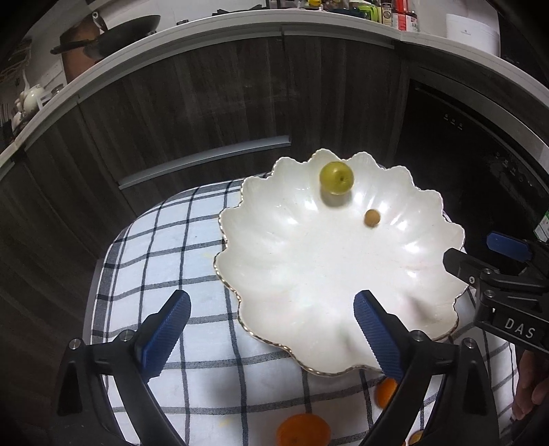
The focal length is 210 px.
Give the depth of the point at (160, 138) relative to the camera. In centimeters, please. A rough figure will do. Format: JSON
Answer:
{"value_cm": 49}
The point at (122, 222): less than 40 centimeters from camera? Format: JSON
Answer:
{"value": false}
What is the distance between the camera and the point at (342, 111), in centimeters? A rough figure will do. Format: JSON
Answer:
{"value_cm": 55}
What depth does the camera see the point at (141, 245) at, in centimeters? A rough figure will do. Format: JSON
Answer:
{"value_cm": 29}
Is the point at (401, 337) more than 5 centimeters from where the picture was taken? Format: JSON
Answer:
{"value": true}
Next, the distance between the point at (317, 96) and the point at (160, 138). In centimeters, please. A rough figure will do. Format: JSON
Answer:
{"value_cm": 46}
